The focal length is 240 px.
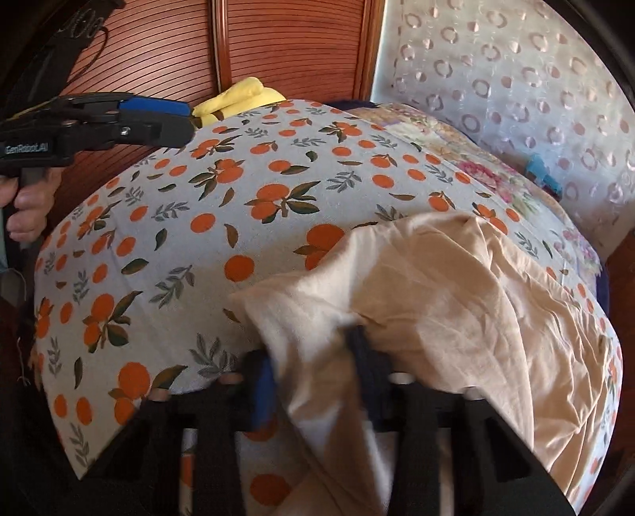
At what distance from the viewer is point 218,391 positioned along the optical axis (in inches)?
2.85

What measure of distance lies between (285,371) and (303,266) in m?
0.066

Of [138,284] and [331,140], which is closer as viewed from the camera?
[138,284]

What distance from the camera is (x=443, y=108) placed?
139.4 cm

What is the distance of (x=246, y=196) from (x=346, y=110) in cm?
86.3

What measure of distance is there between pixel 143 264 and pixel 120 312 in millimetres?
38

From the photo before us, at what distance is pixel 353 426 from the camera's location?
8.2cm

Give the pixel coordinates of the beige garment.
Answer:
[457, 298]

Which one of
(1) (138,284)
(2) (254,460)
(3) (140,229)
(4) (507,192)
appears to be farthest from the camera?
(4) (507,192)

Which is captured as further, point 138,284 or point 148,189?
point 148,189

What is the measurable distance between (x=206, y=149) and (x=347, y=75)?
3.409 ft

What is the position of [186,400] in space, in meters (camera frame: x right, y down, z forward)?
(-0.043, 0.043, 0.067)

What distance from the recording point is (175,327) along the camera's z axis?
11.9 cm

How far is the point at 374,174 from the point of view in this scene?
0.680ft

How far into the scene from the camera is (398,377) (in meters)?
0.078

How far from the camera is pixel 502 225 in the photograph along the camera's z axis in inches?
7.28

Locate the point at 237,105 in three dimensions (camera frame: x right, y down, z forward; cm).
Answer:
(-19.4, -42.1, 49.8)

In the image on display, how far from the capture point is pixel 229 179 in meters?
0.197
